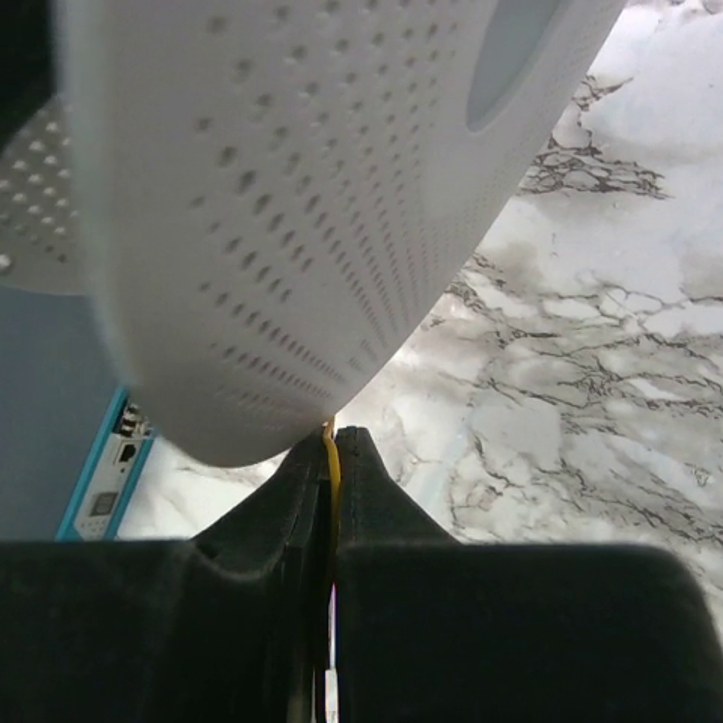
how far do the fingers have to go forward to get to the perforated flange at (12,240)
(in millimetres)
~11 mm.
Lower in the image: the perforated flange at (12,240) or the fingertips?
The fingertips.
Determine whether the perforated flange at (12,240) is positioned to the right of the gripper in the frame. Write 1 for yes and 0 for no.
0
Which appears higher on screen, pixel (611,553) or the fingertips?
The fingertips.
